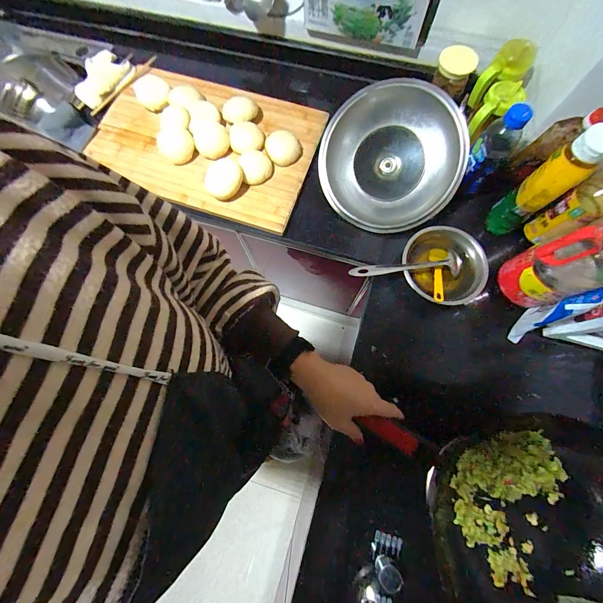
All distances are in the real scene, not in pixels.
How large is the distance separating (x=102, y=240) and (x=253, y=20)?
0.818 m

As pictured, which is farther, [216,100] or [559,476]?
[216,100]

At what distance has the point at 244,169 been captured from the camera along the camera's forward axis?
662 mm

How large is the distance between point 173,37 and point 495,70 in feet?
2.733

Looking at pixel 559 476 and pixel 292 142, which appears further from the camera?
pixel 292 142

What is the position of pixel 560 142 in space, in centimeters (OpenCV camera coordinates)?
(45.0, -27.5, 49.7)

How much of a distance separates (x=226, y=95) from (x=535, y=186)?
0.709 m

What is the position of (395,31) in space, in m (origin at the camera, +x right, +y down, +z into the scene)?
(0.208, -0.601, 0.638)

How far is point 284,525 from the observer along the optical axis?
45.77 inches

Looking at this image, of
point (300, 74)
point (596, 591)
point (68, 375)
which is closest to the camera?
point (68, 375)

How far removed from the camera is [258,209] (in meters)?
0.657

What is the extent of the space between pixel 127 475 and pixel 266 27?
953mm

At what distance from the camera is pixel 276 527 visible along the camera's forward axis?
116.2 cm

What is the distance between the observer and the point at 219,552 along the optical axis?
112.9cm

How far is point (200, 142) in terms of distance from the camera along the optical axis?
0.684 meters

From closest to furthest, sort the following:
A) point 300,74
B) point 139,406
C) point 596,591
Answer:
point 139,406, point 596,591, point 300,74

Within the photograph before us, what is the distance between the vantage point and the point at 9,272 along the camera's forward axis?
5.76 inches

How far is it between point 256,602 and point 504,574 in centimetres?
105.4

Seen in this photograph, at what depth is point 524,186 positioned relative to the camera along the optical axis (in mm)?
537

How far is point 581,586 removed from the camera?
391 mm

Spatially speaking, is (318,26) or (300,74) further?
(300,74)

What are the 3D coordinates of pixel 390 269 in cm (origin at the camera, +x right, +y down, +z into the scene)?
(17.7, -6.4, 56.8)

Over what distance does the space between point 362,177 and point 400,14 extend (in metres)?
0.327
